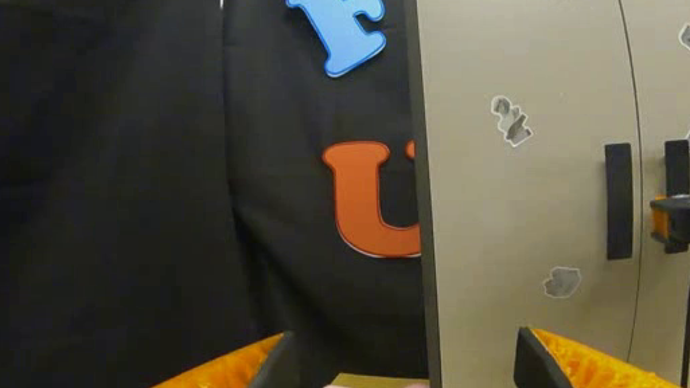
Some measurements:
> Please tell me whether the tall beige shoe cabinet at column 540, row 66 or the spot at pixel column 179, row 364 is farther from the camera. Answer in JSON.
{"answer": "spot at pixel column 179, row 364"}
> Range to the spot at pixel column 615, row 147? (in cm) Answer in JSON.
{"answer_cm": 40.7}
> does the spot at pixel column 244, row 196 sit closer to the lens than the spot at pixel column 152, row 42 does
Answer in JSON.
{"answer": false}
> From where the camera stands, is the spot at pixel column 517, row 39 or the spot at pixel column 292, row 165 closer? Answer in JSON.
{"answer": "spot at pixel column 517, row 39"}
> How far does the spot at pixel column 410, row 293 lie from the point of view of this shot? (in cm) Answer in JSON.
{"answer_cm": 100.3}
